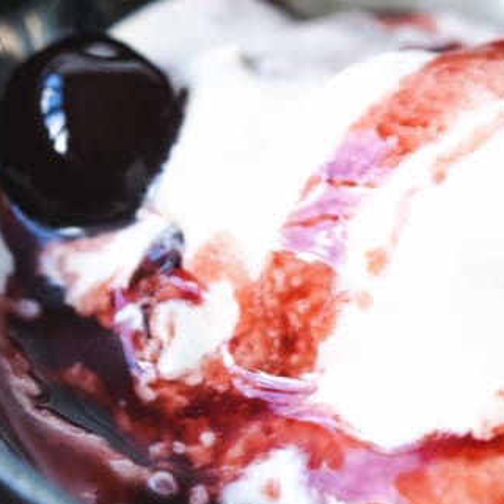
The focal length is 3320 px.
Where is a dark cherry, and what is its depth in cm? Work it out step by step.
Pixel: (84, 132)
Edge pixels: (27, 214), (135, 51)
Size in the image = √((135 − 27)² + (214 − 51)²) = 196 px
Actual size ≈ 1.9 cm
Distance = focal length × actual size ÷ size in the image = 3320 × 1.9 ÷ 196 = 32.2 cm
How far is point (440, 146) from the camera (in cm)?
30.2
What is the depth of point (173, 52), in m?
0.33
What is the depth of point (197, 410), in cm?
29.9
